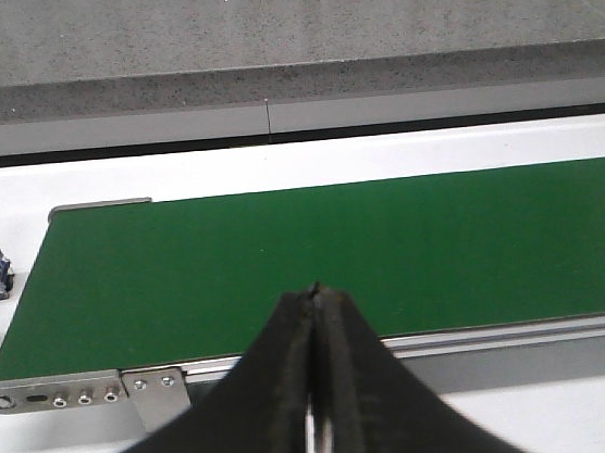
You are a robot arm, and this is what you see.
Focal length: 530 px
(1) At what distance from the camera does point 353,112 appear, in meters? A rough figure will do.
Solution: The camera is 0.58 meters from point 353,112.
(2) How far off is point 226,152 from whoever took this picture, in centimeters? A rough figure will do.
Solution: Point 226,152 sits about 58 centimeters away.
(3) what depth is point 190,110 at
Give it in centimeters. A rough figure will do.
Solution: I'd say 56 centimeters.
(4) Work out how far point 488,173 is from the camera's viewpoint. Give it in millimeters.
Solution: Estimated at 426 millimeters.
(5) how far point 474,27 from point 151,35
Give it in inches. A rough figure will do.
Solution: Roughly 14 inches in a straight line.
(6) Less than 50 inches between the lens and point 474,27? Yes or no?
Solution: Yes
